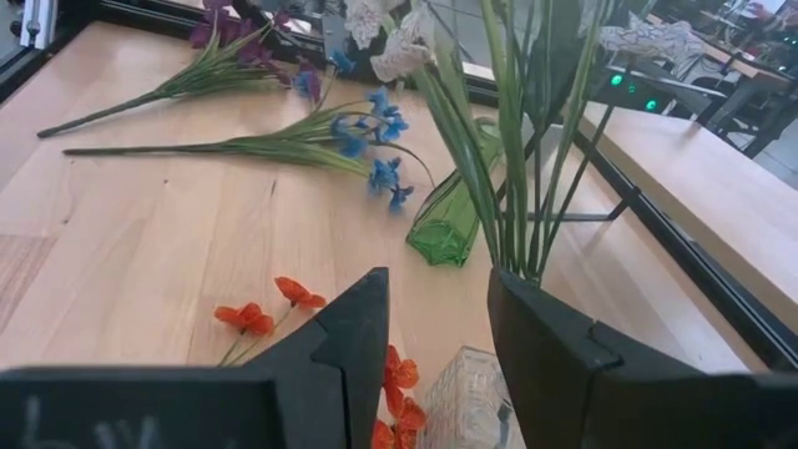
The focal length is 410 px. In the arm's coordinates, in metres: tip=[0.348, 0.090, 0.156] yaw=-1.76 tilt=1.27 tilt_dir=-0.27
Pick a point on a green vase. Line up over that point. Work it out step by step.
Green vase: pixel (442, 236)
Going straight down, the gripper lands: below the picture
Gap right in the picture ≈ 0.067 m
Gap up in the picture ≈ 0.203 m
Picture right, in the arm's axes = (cos(yaw), sin(yaw)) = (cos(-1.76), sin(-1.76)) = (-0.188, -0.982)
Picture up, in the arm's axes = (-sin(yaw), cos(yaw)) = (0.982, -0.188)
Move = gap right · picture right + gap up · picture up = 0.067 · (-0.188, -0.982) + 0.203 · (0.982, -0.188) = (0.187, -0.104) m
Target = tip + move = (0.348, 0.090) + (0.187, -0.104) = (0.535, -0.014) m
Length of the move = √(0.187² + (-0.104)²) = 0.214 m
Already lined up (within 0.02 m)? 0.214 ≥ 0.02, so no
